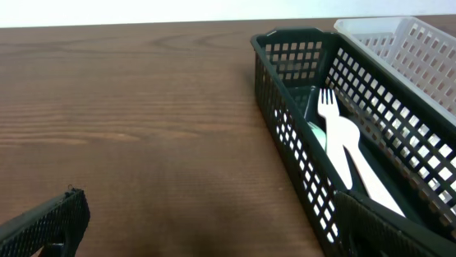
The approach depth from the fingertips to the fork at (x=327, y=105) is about 24.8 cm.
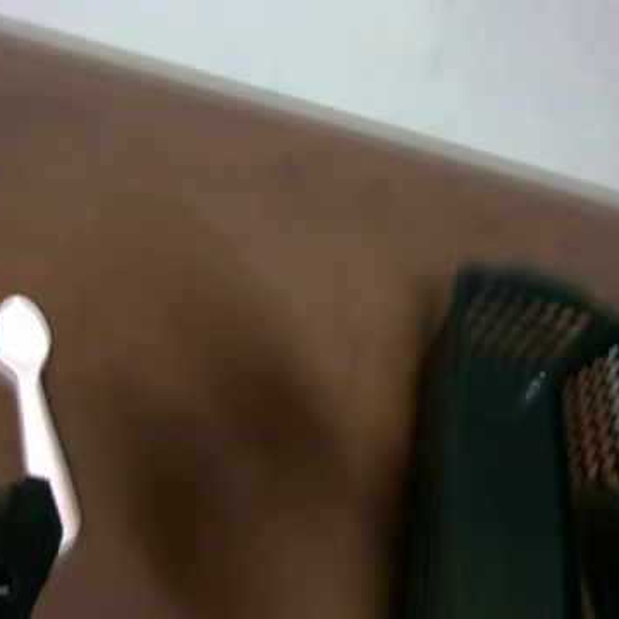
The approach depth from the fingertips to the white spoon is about 24.0 cm.
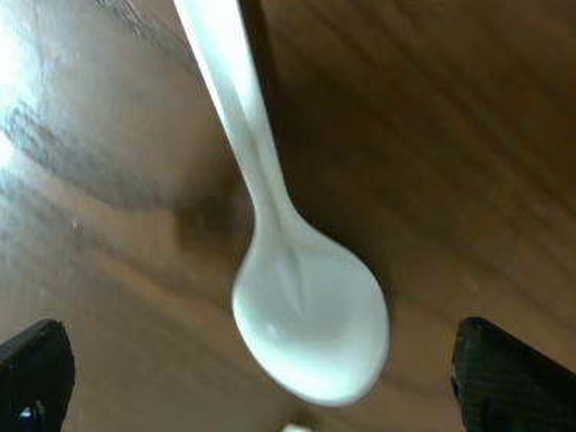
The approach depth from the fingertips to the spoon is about 3.4 cm.
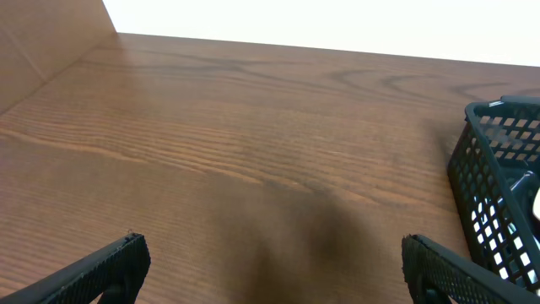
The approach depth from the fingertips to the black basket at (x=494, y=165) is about 13.8 cm.
